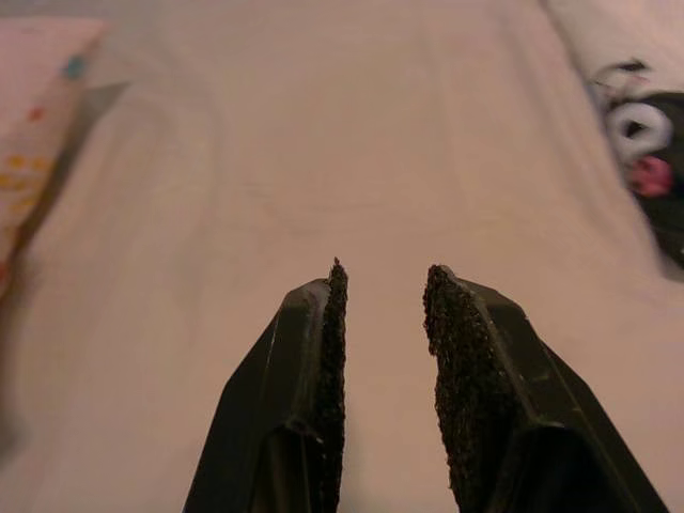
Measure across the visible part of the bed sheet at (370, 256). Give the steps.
True span ≈ 60.7 cm
Endpoints: (24, 256), (657, 256)
Span in the image = 657 − 24 = 633 px
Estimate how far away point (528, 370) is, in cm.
6.4
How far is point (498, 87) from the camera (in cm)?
51.1
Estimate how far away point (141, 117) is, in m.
0.548
